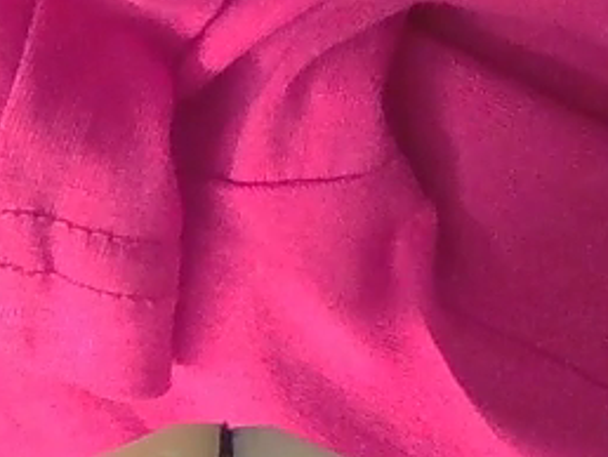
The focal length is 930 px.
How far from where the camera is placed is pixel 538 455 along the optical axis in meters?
0.11

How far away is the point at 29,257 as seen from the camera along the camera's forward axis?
110mm

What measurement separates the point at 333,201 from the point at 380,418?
2.9 centimetres

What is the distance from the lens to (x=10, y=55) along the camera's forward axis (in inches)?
4.12

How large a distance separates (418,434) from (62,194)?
5.1 centimetres

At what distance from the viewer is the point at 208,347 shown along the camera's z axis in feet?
0.39

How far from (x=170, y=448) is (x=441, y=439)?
41 millimetres

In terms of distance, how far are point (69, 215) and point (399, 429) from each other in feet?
0.15

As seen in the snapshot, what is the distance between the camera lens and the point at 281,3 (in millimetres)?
99

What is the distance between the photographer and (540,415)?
0.352 feet

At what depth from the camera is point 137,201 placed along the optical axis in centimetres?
10.6

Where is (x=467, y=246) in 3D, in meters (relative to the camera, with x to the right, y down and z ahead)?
(0.018, 0.002, 0.106)

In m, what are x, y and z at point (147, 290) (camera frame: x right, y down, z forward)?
(-0.019, 0.007, 0.110)

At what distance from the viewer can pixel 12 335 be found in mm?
113

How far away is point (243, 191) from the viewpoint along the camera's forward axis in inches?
4.19

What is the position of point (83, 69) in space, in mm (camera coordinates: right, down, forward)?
(-25, -18, 104)
